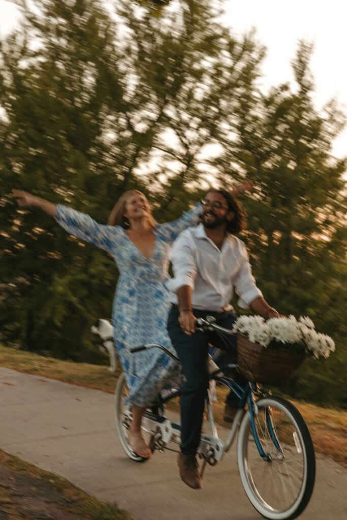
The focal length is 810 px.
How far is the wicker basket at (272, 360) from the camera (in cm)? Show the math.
Edge pixels: (236, 342), (307, 356)
Physical size ≈ 38.8 cm
Apparent size = √((307 − 236)² + (356 − 342)²) = 72 px
Depth = focal length × physical size / apparent size = 810 × 38.8 / 72 = 436.5 cm
